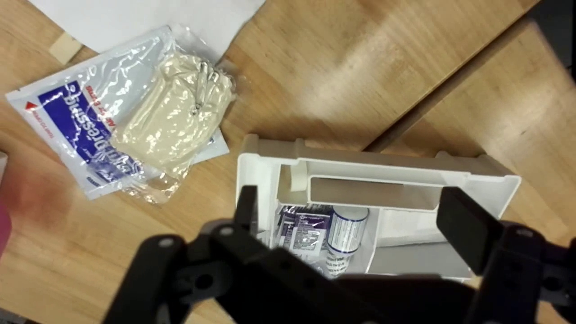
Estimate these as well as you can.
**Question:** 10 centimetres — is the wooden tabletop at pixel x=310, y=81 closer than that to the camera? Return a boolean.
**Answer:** False

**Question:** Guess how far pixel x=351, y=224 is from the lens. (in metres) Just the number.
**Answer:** 0.289

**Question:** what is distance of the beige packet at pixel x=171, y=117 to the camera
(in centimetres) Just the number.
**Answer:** 24.7

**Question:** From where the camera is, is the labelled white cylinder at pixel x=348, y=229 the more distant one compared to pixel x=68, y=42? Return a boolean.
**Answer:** True

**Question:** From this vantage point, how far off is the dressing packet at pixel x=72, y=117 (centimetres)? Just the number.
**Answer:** 25.5

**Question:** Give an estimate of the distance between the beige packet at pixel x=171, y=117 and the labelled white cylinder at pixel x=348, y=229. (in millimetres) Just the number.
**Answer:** 174

